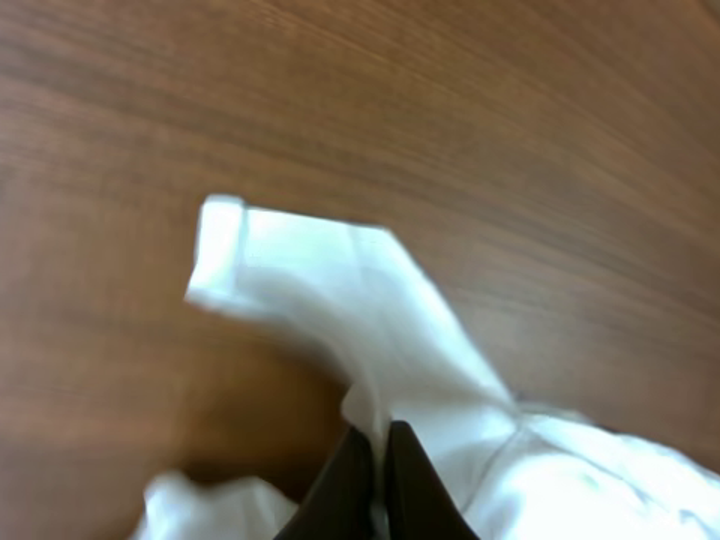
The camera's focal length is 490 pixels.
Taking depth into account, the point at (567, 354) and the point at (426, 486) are 12.1 inches apart.
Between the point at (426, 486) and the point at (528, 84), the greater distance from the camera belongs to the point at (528, 84).
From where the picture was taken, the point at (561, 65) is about 12.3 inches away.
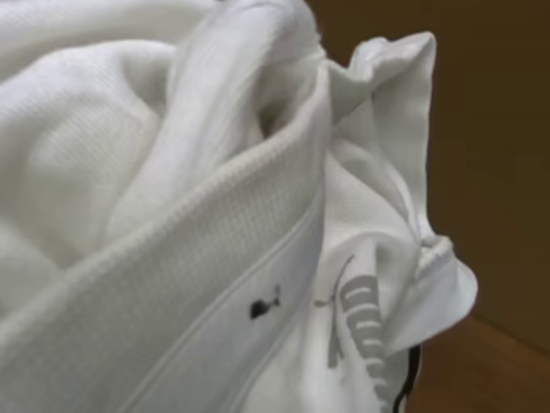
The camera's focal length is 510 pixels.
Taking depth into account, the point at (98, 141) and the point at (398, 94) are 4.0 inches apart.
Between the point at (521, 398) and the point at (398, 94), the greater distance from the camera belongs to the point at (521, 398).
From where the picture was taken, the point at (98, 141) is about 4.3 inches away.
